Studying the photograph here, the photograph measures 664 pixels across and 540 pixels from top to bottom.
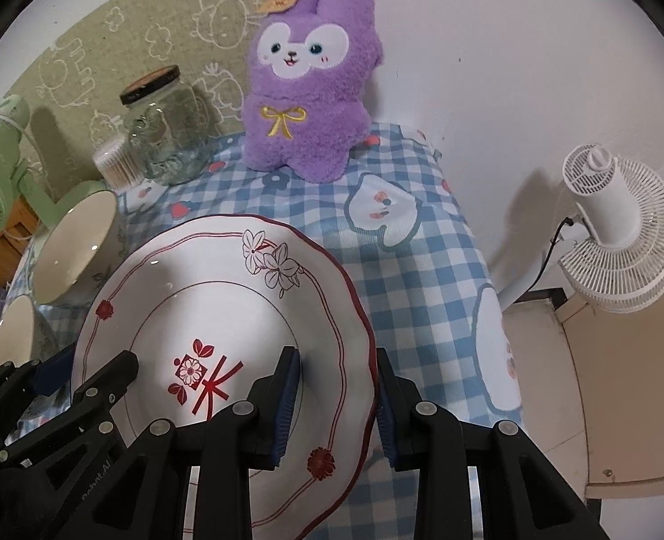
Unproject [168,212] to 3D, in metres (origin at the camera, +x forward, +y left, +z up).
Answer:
(0.262, 0.179, 0.065)

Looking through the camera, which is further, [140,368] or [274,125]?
[274,125]

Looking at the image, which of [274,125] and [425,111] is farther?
[425,111]

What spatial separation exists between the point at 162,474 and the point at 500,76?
484 mm

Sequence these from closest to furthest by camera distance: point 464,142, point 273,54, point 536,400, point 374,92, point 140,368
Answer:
1. point 140,368
2. point 273,54
3. point 374,92
4. point 464,142
5. point 536,400

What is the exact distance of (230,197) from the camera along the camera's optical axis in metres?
0.267

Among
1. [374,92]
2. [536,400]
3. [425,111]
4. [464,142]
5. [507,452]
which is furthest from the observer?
[536,400]

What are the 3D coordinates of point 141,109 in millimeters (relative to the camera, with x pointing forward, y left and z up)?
(197, 193, 168)

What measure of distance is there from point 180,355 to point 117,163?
0.302 metres

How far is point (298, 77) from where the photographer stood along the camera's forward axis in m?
0.198

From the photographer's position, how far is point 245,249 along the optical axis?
0.143 m

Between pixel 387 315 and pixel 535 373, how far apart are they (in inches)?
41.32

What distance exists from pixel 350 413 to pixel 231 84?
1.206ft

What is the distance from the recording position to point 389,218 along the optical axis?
23.3 cm

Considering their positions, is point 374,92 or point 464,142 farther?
point 464,142

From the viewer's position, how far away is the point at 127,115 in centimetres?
20.2

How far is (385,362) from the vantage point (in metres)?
0.099

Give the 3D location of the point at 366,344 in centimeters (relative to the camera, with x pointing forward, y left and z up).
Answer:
(10.0, -1.3, -2.7)

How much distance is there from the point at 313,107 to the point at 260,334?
19.4 cm

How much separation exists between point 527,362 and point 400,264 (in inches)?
40.04

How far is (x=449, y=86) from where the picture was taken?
0.956ft

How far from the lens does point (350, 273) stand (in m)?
0.212

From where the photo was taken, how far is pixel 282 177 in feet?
0.909
